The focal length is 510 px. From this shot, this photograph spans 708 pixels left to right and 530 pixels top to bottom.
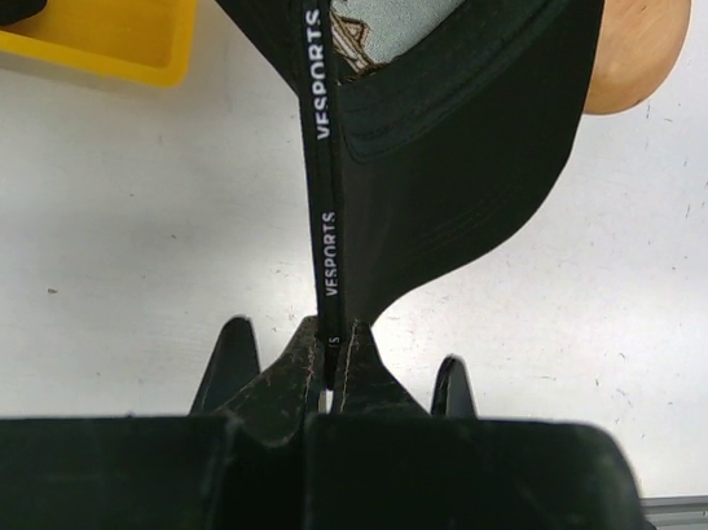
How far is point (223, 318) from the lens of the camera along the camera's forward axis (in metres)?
0.46

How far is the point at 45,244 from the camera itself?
41.3cm

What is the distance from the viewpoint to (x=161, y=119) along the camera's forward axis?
0.42 meters

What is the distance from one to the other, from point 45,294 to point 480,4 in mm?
401

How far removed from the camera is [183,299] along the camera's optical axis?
0.45 metres

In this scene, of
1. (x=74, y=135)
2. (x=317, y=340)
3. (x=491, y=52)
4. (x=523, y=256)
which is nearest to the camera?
(x=317, y=340)

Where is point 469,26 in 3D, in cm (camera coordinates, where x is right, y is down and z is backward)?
(4.0, -8.2, -17.5)

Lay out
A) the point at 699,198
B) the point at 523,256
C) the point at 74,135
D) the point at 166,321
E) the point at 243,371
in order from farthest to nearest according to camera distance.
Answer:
the point at 699,198 > the point at 523,256 > the point at 166,321 > the point at 74,135 > the point at 243,371

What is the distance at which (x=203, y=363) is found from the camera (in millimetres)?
462

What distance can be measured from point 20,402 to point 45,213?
0.16 meters

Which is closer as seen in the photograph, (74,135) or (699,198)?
(74,135)

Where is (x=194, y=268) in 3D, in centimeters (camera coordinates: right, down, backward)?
(-14.0, 0.3, -44.9)

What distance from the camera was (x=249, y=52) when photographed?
17.17 inches

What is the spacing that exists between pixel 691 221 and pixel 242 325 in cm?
60.1

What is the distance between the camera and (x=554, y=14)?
0.582 feet

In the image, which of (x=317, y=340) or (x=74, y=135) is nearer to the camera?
(x=317, y=340)

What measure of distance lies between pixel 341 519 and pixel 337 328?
0.09 metres

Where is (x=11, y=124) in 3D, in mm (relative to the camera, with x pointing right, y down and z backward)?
(-266, -109, -395)

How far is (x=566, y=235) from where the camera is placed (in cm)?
55.3

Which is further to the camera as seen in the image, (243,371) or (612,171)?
(612,171)

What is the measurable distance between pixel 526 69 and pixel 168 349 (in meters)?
0.38

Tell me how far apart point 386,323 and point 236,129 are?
0.754ft

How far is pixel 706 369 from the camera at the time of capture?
2.108ft
